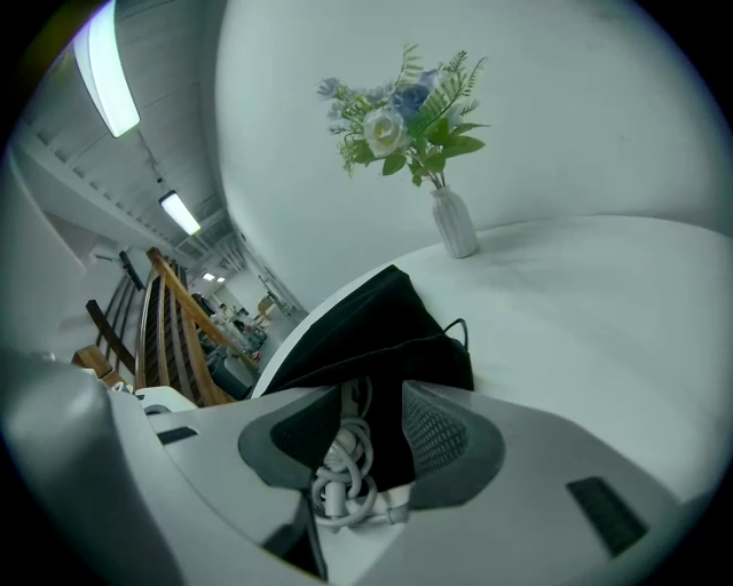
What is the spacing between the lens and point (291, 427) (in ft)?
0.203

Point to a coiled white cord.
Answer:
(341, 464)

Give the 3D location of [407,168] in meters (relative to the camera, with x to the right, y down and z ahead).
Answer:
(0.099, -0.303, 0.357)

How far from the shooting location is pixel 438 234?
41.9 cm

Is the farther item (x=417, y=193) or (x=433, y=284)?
(x=417, y=193)

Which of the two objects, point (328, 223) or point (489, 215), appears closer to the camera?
point (489, 215)

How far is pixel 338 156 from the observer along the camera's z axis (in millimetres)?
444

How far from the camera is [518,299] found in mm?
165

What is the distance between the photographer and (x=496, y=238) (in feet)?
0.917

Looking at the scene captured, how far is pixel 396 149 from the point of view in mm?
125

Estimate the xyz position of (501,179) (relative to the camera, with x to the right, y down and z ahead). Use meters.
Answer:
(0.258, -0.221, 0.243)

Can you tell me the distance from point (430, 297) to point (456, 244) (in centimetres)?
11.2

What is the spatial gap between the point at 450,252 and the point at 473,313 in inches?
6.06

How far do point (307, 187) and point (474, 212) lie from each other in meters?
0.645

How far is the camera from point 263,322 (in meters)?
3.774

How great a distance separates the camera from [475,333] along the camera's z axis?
0.169 meters

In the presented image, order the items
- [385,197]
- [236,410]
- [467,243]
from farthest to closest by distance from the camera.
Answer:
1. [385,197]
2. [467,243]
3. [236,410]

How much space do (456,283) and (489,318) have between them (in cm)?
9.3
